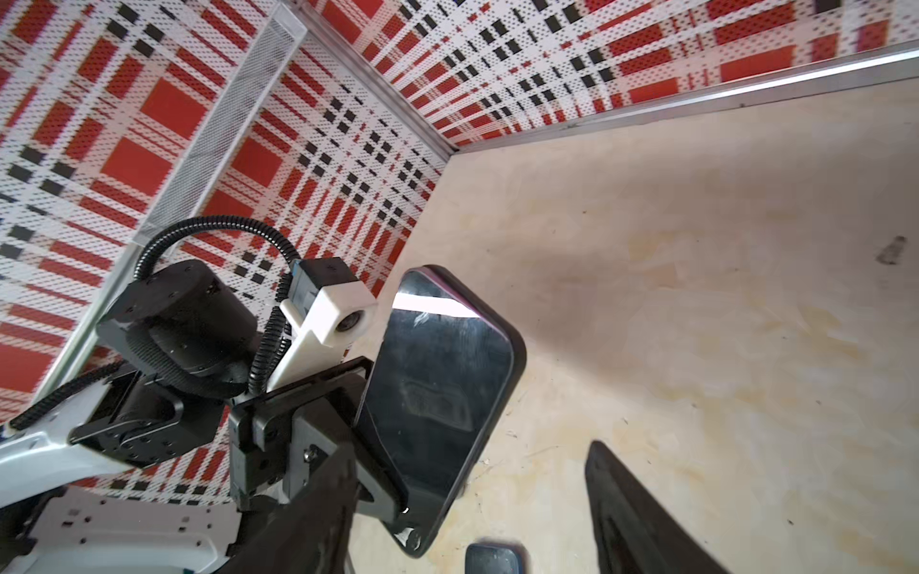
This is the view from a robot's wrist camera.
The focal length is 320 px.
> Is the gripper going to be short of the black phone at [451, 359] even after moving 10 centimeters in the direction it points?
no
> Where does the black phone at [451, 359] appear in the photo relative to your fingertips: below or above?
above
